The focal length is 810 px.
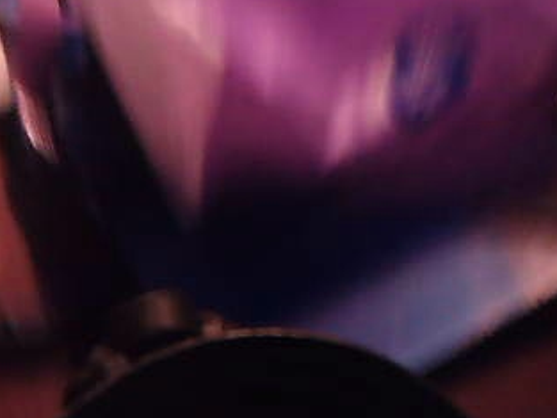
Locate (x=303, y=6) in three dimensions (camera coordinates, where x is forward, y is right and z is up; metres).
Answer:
(0.197, 0.006, 0.050)

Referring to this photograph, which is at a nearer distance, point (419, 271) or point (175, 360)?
point (175, 360)

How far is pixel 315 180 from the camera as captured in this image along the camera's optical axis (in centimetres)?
21.7

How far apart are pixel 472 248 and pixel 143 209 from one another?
0.096 meters

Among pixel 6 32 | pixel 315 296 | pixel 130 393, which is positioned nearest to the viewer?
pixel 130 393

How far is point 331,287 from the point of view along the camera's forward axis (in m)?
0.226

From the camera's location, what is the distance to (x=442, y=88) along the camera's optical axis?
214mm

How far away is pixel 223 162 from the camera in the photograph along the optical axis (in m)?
0.202

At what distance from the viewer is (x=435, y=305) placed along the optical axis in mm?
223

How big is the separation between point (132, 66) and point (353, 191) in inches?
2.71

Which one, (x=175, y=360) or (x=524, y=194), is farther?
(x=524, y=194)

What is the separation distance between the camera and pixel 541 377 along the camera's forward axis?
223 mm

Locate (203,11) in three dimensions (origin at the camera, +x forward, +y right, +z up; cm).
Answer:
(17.9, -1.6, 4.4)

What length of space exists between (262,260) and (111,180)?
1.99 inches

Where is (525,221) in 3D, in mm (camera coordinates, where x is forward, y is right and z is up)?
(237, 74, -4)

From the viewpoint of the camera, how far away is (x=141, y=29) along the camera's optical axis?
20.0cm

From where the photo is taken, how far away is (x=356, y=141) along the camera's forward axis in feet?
0.678

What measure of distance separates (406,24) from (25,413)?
0.457ft

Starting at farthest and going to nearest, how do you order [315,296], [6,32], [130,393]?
[6,32] > [315,296] > [130,393]

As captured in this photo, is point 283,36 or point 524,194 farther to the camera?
point 524,194

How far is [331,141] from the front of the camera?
0.204 meters

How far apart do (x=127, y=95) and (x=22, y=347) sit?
7.3 cm
